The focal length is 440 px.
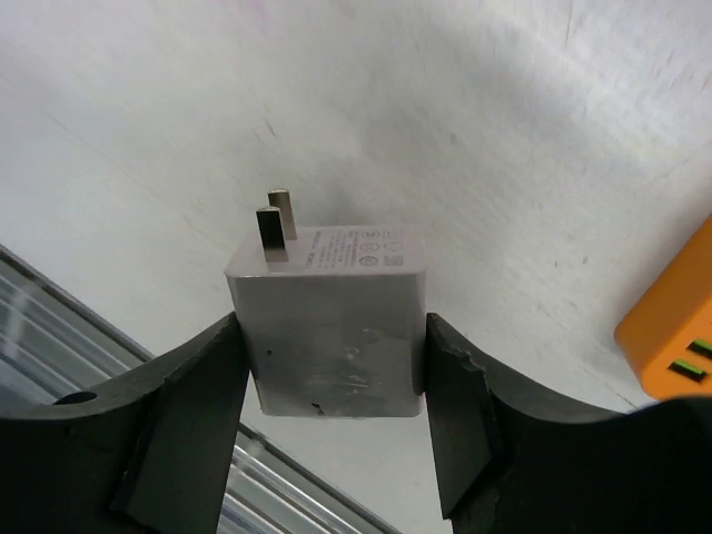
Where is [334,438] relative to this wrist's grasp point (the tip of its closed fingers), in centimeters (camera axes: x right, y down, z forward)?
(-0.6, 7.7, 9.7)

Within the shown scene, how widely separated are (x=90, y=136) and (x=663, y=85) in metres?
0.236

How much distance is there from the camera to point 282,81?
0.567 ft

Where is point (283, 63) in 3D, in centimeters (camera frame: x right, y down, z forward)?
(-2.9, -8.2, 17.0)

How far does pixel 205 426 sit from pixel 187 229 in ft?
0.456

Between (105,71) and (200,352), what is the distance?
157 mm

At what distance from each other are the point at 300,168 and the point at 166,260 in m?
0.092

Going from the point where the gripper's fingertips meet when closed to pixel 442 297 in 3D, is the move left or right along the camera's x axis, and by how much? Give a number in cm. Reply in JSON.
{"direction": "right", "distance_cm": 4.4}

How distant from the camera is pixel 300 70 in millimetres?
169

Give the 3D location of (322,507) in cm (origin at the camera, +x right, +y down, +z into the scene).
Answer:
(-2.2, 15.1, 28.0)

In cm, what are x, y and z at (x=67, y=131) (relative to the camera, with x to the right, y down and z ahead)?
(-13.9, -6.8, 20.7)

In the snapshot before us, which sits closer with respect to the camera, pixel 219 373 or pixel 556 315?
pixel 219 373

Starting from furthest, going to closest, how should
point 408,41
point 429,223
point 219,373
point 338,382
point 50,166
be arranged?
point 50,166 > point 429,223 > point 408,41 > point 338,382 > point 219,373

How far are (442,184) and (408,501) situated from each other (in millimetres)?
186

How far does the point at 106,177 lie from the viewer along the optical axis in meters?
0.213

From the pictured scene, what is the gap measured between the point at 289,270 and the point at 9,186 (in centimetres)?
20.9

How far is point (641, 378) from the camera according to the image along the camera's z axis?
15.5 cm

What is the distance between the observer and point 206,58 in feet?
0.578

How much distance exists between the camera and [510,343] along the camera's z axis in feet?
0.639

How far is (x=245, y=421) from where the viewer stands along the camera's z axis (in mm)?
262

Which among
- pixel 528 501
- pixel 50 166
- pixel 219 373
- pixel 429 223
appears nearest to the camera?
pixel 528 501

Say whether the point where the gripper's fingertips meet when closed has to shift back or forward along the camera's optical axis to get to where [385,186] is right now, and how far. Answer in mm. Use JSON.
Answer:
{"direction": "forward", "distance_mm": 30}

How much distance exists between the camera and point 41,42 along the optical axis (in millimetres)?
192

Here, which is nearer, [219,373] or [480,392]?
[480,392]

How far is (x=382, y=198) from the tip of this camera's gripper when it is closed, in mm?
60

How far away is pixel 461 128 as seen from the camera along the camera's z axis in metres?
0.163

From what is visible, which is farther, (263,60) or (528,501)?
(263,60)
